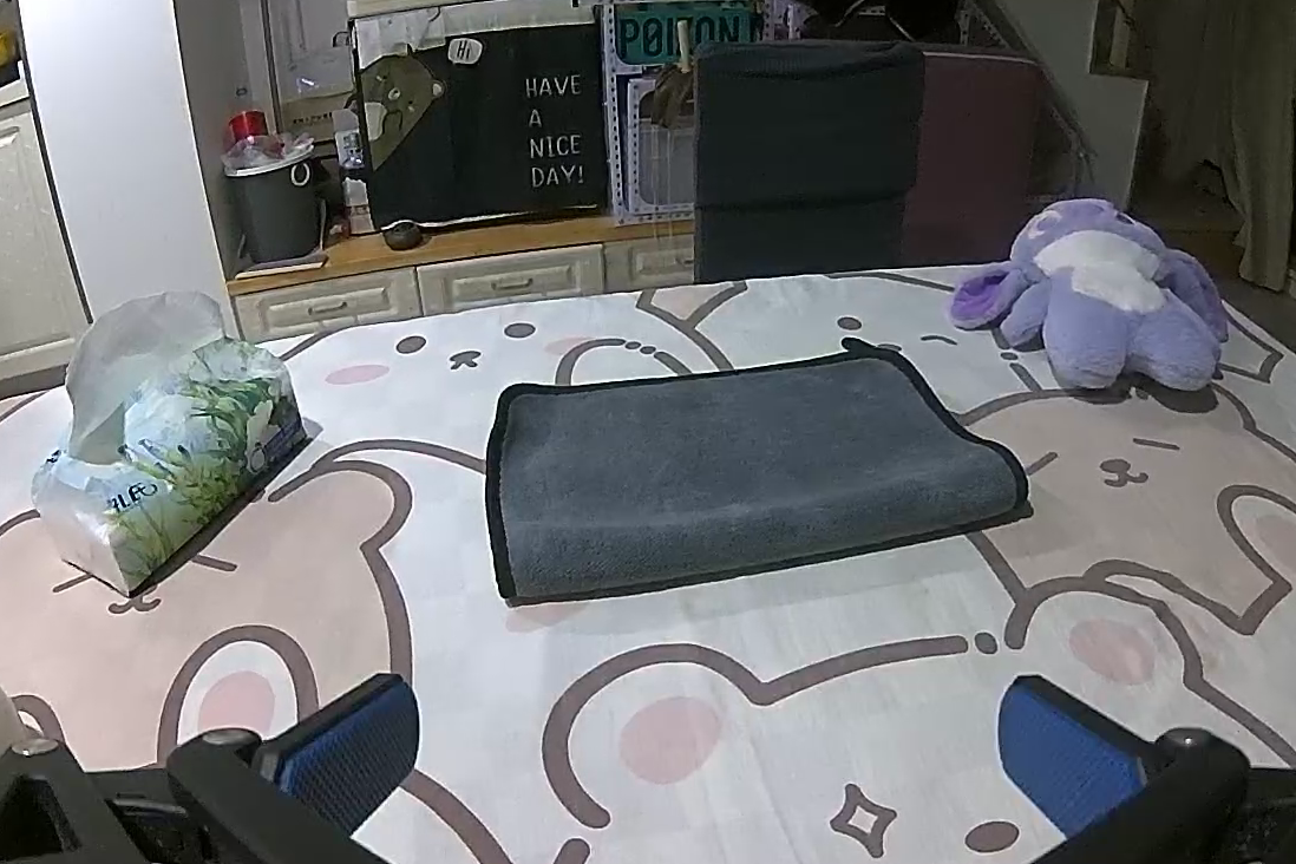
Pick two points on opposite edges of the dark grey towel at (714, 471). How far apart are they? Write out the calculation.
Real size ≈ 30.0 cm
Endpoints: (488, 499), (980, 439)
Size in the image = √((980 - 488)² + (499 - 439)²) = 496 px
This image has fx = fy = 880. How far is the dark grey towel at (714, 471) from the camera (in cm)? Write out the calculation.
Distance = focal length × real size / size in the image = 880 × 30.0 / 496 = 53.2 cm
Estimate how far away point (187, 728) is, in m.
0.367
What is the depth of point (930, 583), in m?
0.460
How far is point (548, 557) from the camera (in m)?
0.435
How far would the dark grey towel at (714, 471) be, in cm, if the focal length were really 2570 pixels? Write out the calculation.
Distance = focal length × real size / size in the image = 2570 × 30.0 / 496 = 155.4 cm
